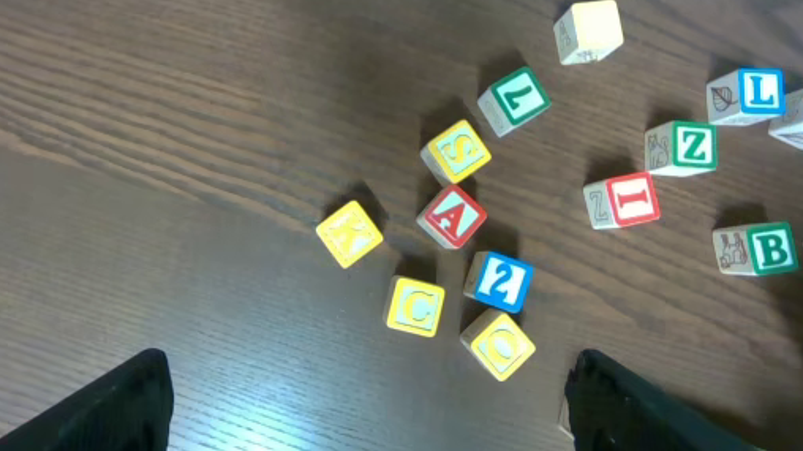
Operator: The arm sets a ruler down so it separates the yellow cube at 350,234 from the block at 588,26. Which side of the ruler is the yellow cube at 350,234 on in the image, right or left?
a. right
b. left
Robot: b. left
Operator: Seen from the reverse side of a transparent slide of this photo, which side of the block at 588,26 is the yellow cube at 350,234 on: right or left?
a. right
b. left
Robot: a. right
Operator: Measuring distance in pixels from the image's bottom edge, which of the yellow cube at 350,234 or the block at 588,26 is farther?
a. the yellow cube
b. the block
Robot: b. the block
